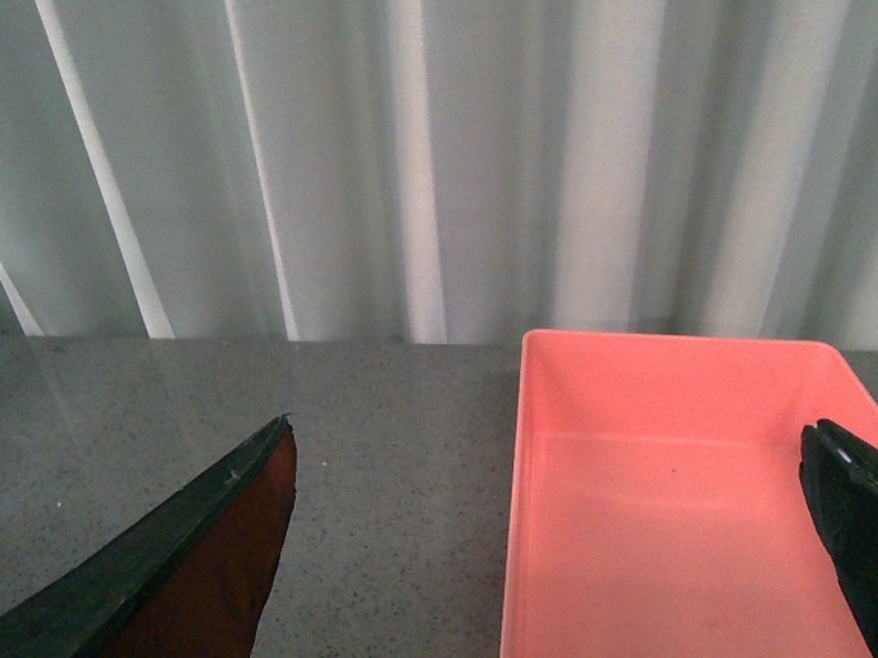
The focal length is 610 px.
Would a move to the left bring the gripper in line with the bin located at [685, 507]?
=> No.
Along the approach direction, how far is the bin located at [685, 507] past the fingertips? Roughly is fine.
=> Roughly 25 cm.
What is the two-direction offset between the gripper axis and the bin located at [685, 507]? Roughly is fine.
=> Right 14 cm, then down 30 cm.
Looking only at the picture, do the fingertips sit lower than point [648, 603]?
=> No.
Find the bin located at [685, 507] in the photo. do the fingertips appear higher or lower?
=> Higher.
